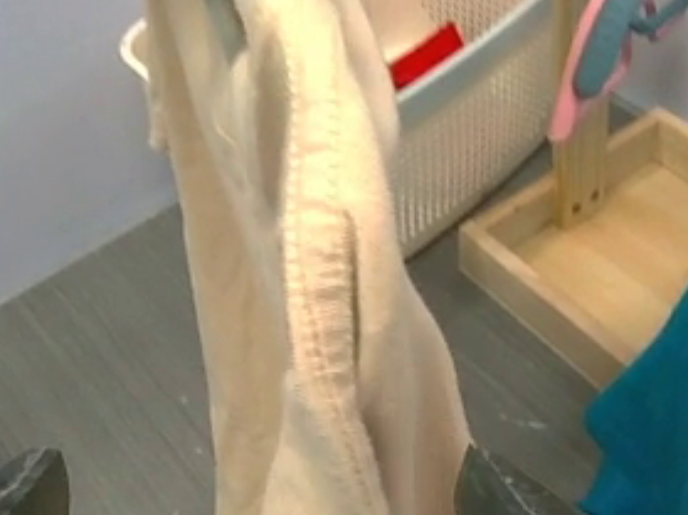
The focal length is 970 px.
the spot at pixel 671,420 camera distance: 43.7 centimetres
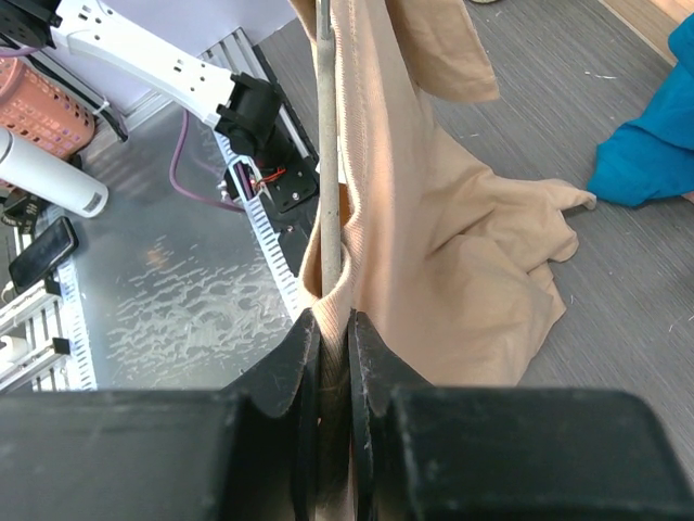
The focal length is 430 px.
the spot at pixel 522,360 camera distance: 42.3 centimetres
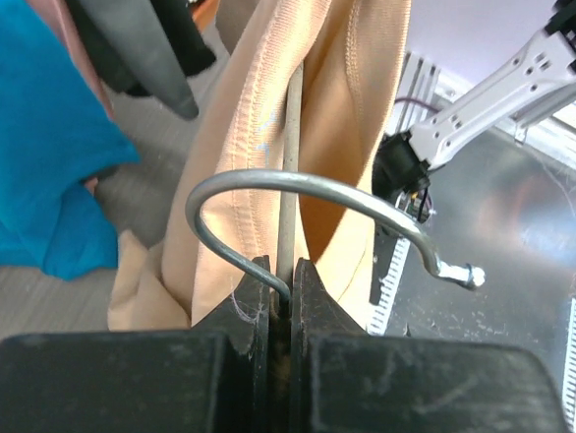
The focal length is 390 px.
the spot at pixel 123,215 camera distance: 54.7 centimetres
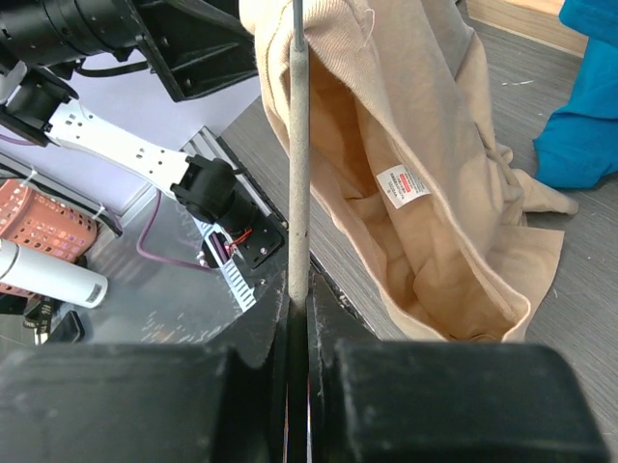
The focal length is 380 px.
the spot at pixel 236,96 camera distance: 82.6 centimetres
